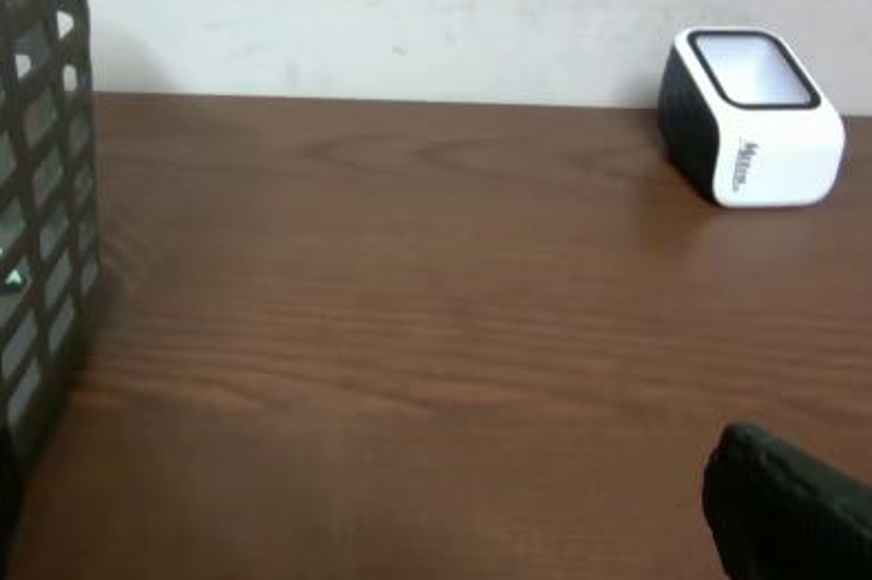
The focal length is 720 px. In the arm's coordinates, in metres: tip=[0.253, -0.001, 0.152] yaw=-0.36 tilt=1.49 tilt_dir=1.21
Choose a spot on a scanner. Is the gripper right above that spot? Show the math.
Scanner: pixel (749, 118)
Where the gripper would land: below the picture
Offset right in the picture ~ 0.252 m
Offset up in the picture ~ 0.356 m
Picture right, in the arm's axes = (cos(yaw), sin(yaw)) = (cos(-0.36), sin(-0.36)) = (0.936, -0.352)
Picture up, in the arm's axes = (-sin(yaw), cos(yaw)) = (0.352, 0.936)
Move = offset right * picture right + offset up * picture up = 0.252 * (0.936, -0.352) + 0.356 * (0.352, 0.936) = (0.361, 0.245) m
Target = tip + move = (0.253, -0.001) + (0.361, 0.245) = (0.614, 0.244) m
Length of the move = sqrt(0.361**2 + 0.245**2) = 0.436 m
Lined up (within 0.02 m)? 0.436 >= 0.02, so no
